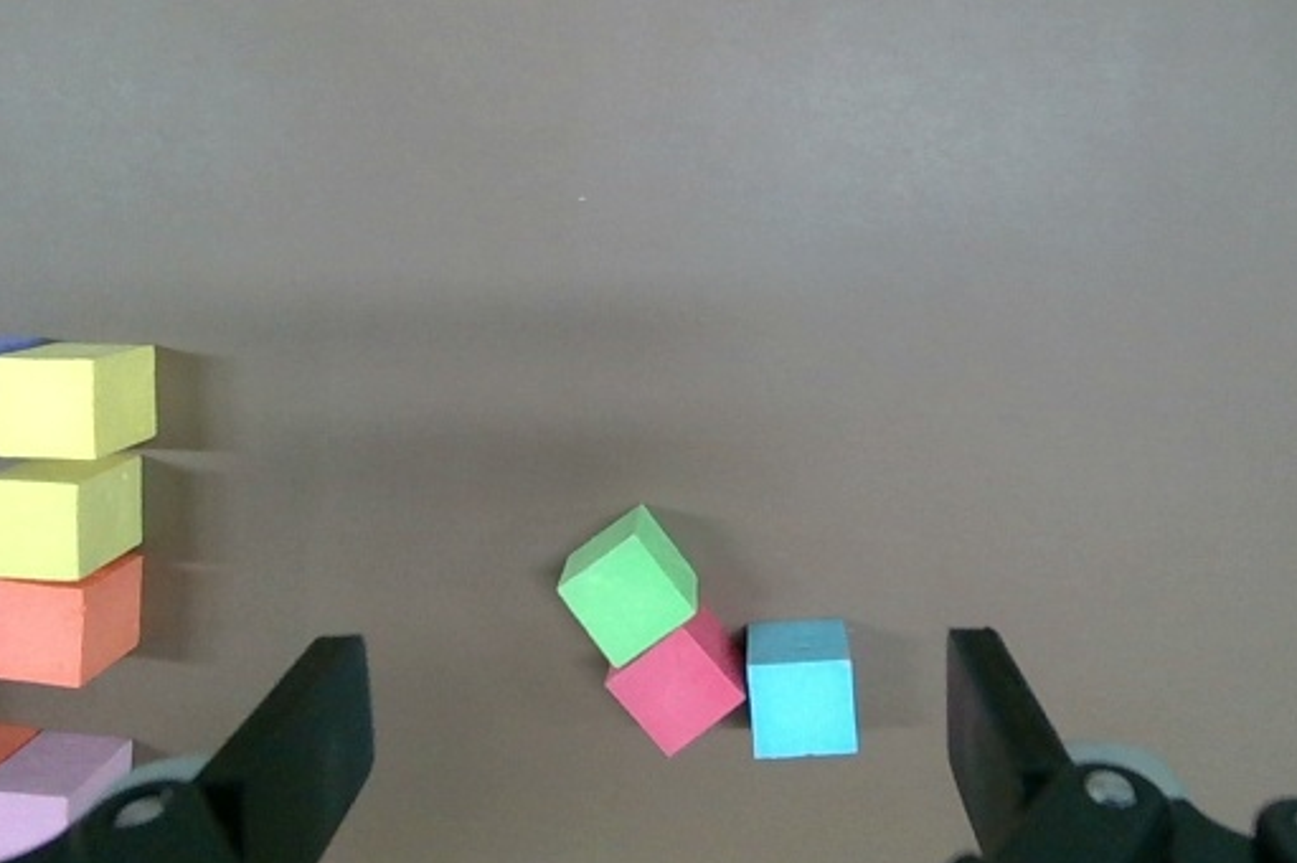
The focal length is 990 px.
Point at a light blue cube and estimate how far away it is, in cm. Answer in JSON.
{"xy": [803, 681], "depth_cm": 57.9}
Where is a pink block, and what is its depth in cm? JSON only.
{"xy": [678, 689], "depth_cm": 57.7}
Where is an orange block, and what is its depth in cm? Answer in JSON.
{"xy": [57, 635], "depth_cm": 58.2}
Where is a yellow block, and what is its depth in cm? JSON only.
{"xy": [64, 402], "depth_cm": 56.4}
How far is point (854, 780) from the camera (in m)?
0.639
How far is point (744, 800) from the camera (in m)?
0.642
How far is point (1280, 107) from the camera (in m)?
0.598
